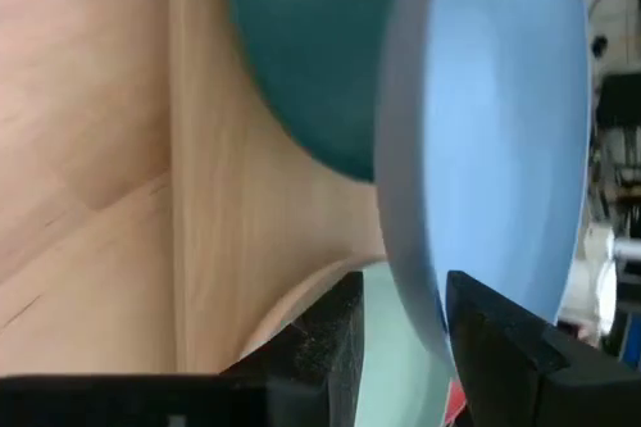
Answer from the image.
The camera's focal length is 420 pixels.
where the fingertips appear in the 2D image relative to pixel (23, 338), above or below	above
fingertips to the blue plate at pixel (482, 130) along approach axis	10.3 centimeters
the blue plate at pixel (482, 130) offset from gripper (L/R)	4.3 centimeters to the right
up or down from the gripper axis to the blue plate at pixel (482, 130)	up
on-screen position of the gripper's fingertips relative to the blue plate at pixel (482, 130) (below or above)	below
